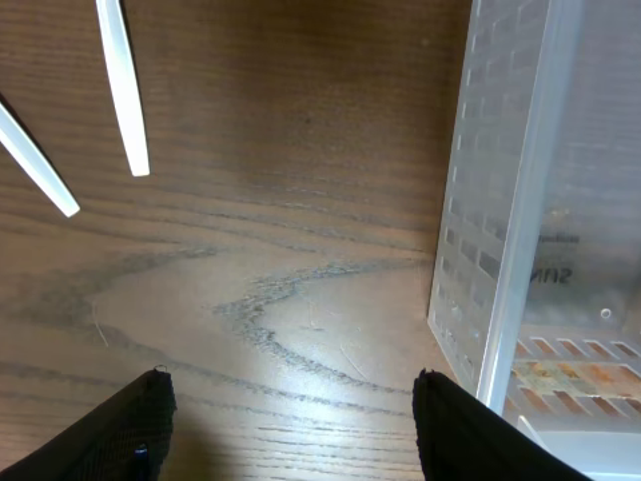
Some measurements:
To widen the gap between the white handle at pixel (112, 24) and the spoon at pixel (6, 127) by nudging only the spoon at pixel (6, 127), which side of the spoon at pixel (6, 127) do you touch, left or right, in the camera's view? Right
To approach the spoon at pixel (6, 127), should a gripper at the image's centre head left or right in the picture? Left
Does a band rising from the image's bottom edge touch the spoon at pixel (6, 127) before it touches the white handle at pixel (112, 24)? Yes
